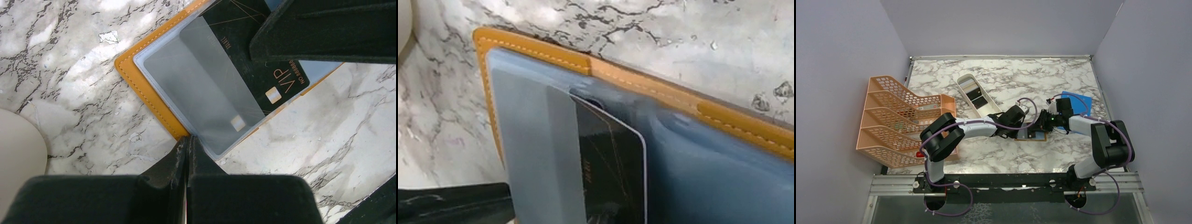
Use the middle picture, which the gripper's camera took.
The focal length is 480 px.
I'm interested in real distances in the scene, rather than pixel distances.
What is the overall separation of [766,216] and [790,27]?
43 millimetres

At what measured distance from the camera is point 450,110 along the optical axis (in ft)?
0.816

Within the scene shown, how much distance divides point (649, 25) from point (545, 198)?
0.082 meters

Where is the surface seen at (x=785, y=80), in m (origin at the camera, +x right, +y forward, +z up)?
(0.043, 0.105, 0.007)

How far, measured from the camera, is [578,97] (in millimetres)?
148

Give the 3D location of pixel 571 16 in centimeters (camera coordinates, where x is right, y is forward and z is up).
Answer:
(-0.7, 15.5, 2.9)

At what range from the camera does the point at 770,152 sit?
108 millimetres

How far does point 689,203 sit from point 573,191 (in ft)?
0.166

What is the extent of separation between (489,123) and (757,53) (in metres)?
0.142

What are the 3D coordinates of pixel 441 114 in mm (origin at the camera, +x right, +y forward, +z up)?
(-79, 260, -2)

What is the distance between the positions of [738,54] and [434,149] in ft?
0.711

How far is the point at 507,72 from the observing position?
0.173 metres

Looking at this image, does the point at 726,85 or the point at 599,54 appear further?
the point at 599,54

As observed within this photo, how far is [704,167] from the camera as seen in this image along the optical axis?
11.8cm

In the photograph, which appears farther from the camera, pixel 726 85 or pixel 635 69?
pixel 635 69

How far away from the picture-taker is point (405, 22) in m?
0.238

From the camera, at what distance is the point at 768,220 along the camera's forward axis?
0.107 metres

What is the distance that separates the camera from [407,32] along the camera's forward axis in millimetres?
244

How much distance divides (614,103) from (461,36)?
0.331 feet

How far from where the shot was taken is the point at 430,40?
238mm
